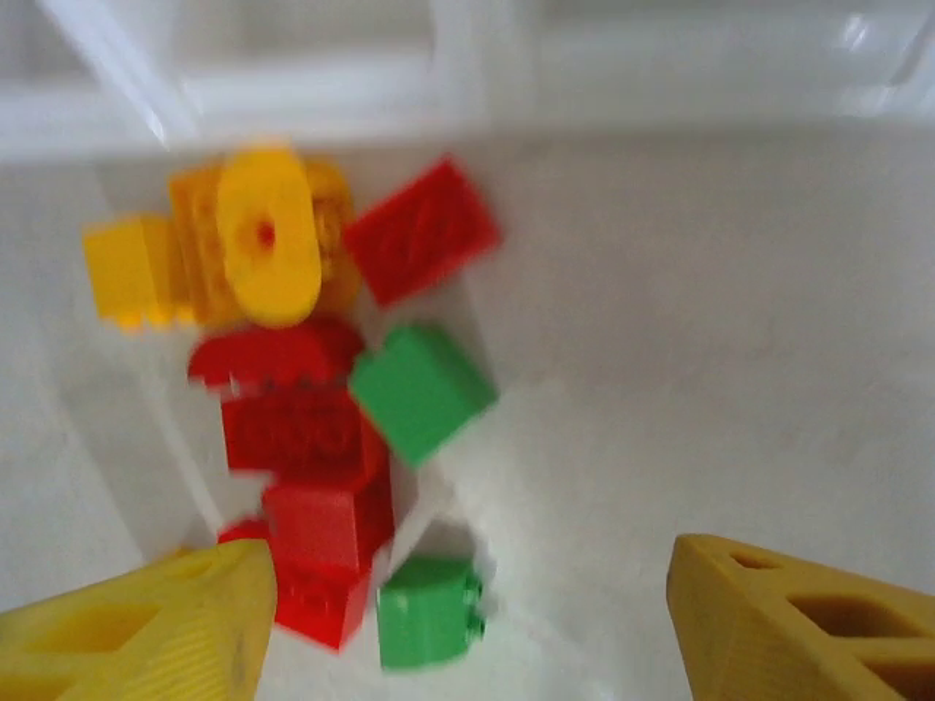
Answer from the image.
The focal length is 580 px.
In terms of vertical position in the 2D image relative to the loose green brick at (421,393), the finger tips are further down.
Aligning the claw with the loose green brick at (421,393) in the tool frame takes 0.015 meters left and 0.025 meters down.
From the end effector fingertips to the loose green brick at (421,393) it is 0.103 meters.
